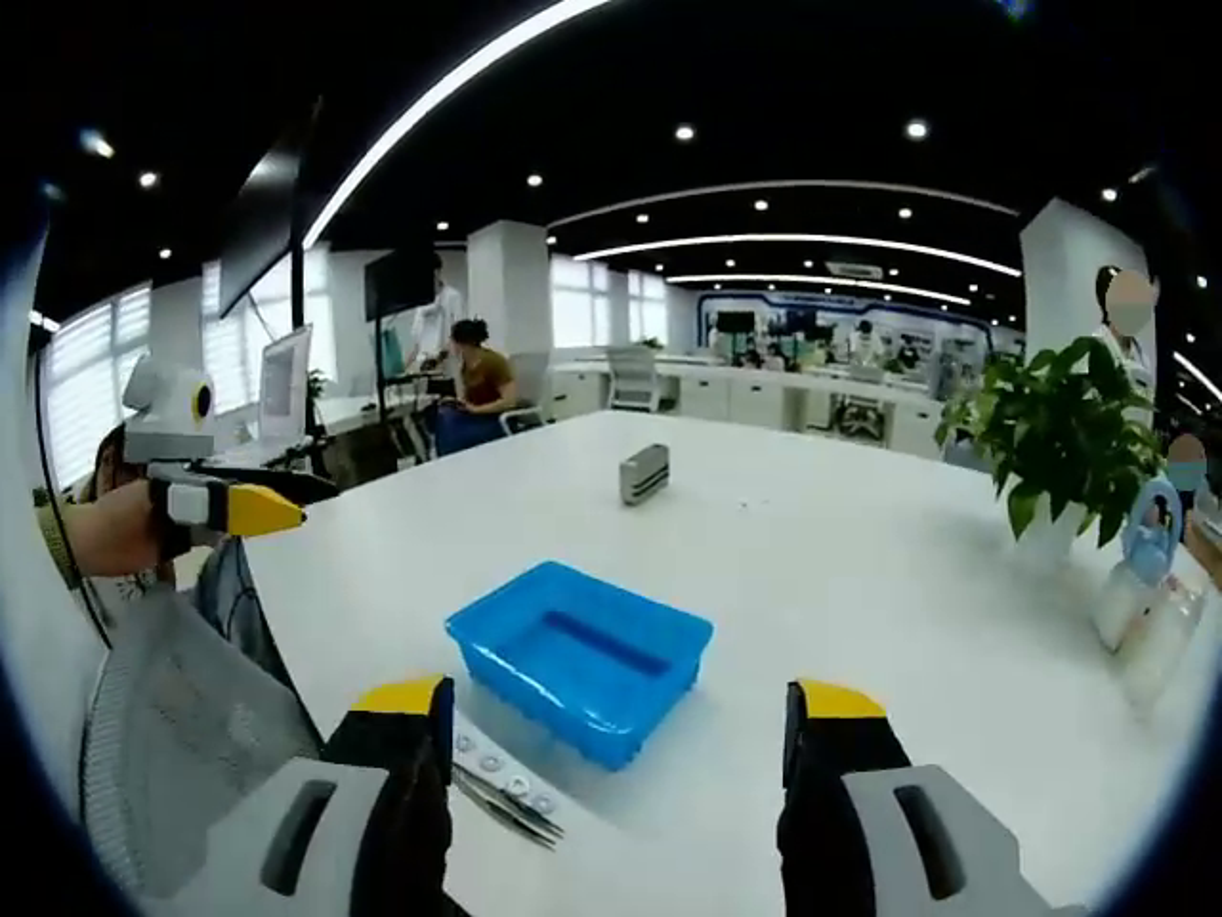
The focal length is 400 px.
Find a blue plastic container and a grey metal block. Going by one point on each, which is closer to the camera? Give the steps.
Blue plastic container: pixel (577, 654), depth: about 31.0 cm
Grey metal block: pixel (644, 472), depth: about 60.5 cm
Compare the depths: 31.0 < 60.5
Answer: blue plastic container
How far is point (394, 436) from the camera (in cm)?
217.6
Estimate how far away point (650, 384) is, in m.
2.96
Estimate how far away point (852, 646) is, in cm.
29.5
